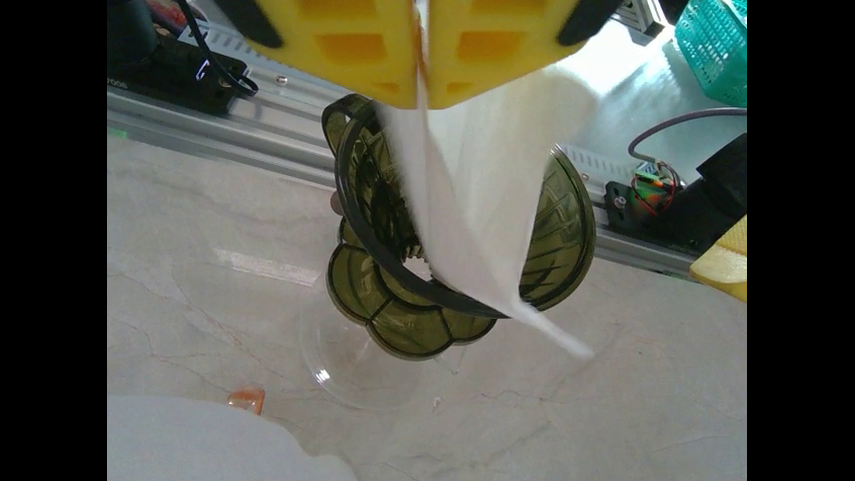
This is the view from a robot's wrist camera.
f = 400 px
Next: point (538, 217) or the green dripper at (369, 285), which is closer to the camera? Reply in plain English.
Checking point (538, 217) against the green dripper at (369, 285), the one with less depth is point (538, 217).

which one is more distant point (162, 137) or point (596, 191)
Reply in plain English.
Of point (162, 137) and point (596, 191), the one farther from the camera is point (596, 191).

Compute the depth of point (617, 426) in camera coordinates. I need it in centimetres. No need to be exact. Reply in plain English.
Relative to the camera, point (617, 426) sits at a depth of 33 cm.

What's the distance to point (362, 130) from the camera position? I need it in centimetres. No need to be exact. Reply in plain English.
Point (362, 130) appears at a camera distance of 16 cm.

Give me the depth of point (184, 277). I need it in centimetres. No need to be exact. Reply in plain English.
The distance between the lens and point (184, 277) is 28 cm.

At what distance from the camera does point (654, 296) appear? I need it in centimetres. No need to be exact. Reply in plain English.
Point (654, 296) appears at a camera distance of 41 cm.

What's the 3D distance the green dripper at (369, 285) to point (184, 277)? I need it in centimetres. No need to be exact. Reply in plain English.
The straight-line distance between the green dripper at (369, 285) and point (184, 277) is 17 cm.

